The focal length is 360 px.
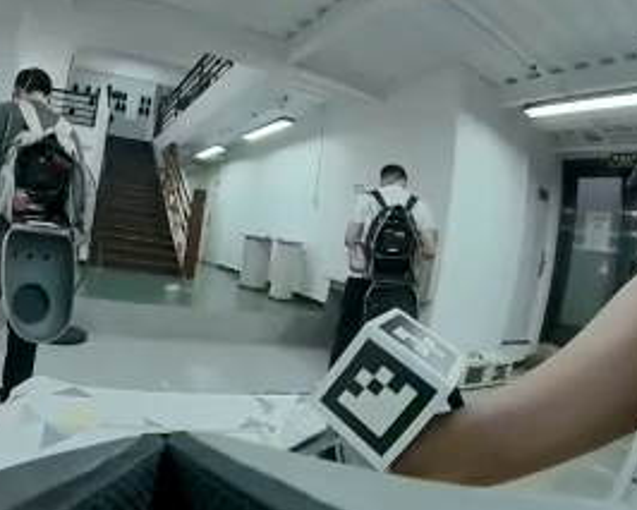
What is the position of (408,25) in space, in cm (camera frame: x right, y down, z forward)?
(87.7, -188.3, 296.7)

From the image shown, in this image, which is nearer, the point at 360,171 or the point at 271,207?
the point at 360,171

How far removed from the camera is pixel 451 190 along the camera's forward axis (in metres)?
3.472

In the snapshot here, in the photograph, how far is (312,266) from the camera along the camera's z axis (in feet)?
14.909

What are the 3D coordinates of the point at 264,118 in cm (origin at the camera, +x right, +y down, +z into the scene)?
(-64.1, -185.4, 481.3)

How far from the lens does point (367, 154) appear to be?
4.167 meters

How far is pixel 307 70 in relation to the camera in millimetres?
3504

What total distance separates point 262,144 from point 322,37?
2.617 meters

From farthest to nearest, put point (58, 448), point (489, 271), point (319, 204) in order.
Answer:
point (319, 204) → point (489, 271) → point (58, 448)

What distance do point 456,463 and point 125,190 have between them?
189.35 inches

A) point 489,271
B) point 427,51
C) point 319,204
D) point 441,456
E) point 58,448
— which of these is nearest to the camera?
point 441,456

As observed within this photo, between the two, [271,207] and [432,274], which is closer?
[432,274]

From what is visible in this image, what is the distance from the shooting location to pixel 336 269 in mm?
4303

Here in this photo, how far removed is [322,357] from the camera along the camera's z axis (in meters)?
3.450

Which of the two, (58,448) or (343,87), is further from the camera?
(343,87)

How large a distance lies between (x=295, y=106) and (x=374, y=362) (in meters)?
4.911

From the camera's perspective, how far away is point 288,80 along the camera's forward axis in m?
3.682

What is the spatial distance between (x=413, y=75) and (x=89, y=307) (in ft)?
12.937

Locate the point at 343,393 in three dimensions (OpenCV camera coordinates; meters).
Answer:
(0.019, 0.085, 0.230)

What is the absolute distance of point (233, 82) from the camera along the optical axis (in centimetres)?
407.0

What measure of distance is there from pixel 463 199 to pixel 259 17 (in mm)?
2454

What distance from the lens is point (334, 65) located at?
368.7 cm

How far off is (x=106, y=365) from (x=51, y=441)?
2.004 metres
